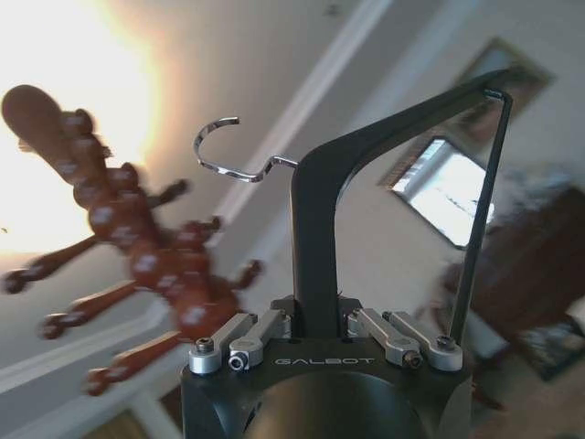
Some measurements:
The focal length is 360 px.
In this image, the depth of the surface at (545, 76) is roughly 242.1 centimeters.
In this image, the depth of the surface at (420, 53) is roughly 278.7 centimeters.
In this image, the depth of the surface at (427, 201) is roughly 291.5 centimeters.
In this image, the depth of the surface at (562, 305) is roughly 229.4 centimeters.
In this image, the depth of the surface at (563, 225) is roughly 228.3 centimeters.
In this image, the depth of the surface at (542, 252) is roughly 232.0 centimeters.
